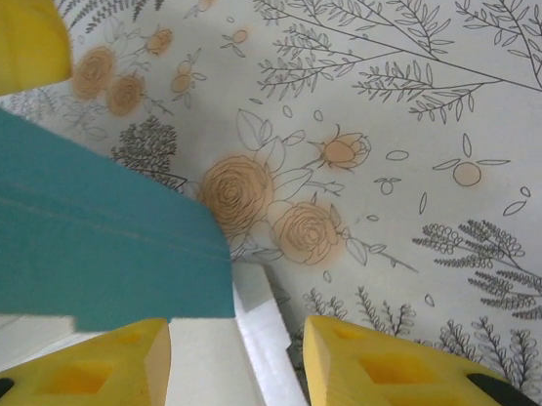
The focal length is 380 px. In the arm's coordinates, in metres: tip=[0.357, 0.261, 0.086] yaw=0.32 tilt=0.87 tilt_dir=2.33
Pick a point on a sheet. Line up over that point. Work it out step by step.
Sheet: at (345, 102)
Where the gripper would land: (314, 328)
Gap right in the picture ≈ 0.023 m
Gap up in the picture ≈ 0.095 m
Picture right, in the arm's axes = (cos(yaw), sin(yaw)) = (cos(0.32), sin(0.32)) = (0.949, 0.315)
Picture up, in the arm's axes = (-sin(yaw), cos(yaw)) = (-0.315, 0.949)
Move = gap right × picture right + gap up × picture up = 0.023 × (0.949, 0.315) + 0.095 × (-0.315, 0.949) = (-0.008, 0.097) m
Target = tip + move = (0.357, 0.261) + (-0.008, 0.097) = (0.349, 0.358) m
Length of the move = √((-0.008)² + 0.097²) = 0.097 m
Already lined up (within 0.02 m)? 0.097 ≥ 0.02, so no
